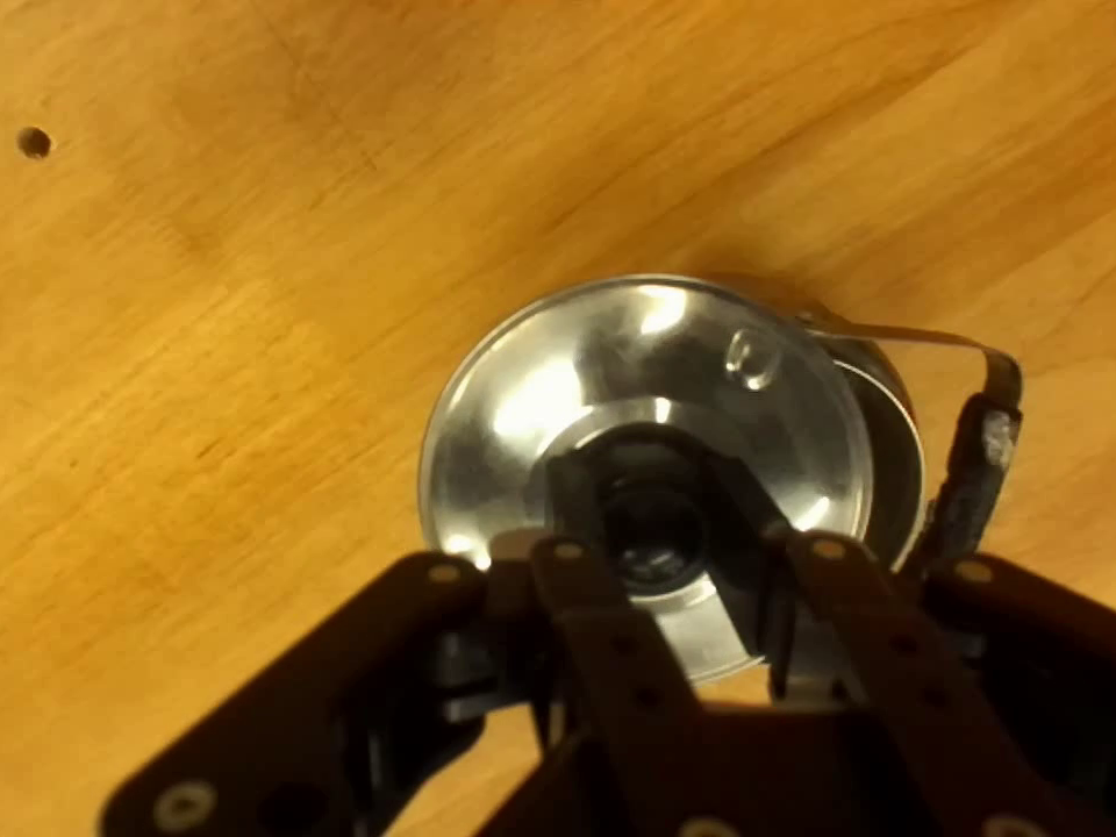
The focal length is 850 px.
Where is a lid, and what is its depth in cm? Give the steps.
Pixel: (634, 350)
Edge pixels: (427, 432), (853, 397)
Apparent span = sqrt((853 - 427)**2 + (432 - 397)**2) = 427 px
Actual span ~ 9.0 cm
Distance = focal length * actual span / apparent span = 850 * 9.0 / 427 = 17.9 cm
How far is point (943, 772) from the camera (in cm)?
7.6
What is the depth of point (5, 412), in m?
0.29
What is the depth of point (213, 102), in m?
0.26
